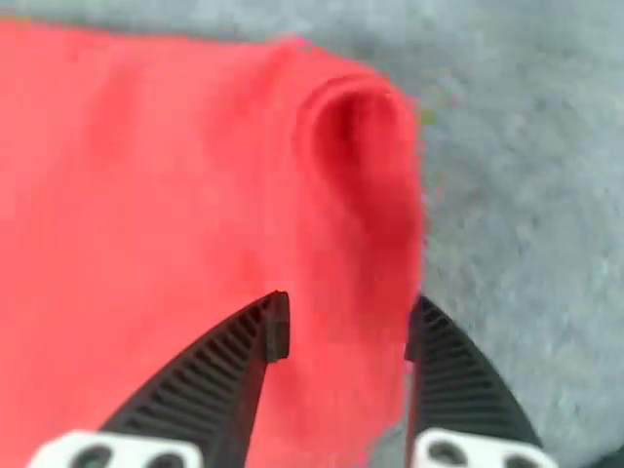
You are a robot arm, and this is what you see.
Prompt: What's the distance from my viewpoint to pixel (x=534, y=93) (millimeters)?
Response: 167 mm

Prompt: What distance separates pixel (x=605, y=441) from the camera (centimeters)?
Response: 20.5 cm

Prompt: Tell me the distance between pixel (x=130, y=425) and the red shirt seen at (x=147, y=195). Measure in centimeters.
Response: 9.0 cm

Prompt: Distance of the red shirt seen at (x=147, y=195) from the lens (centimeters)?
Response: 15.2 cm

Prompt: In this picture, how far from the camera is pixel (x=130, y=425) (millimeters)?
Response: 80 mm

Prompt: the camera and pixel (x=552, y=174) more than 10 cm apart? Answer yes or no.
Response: Yes

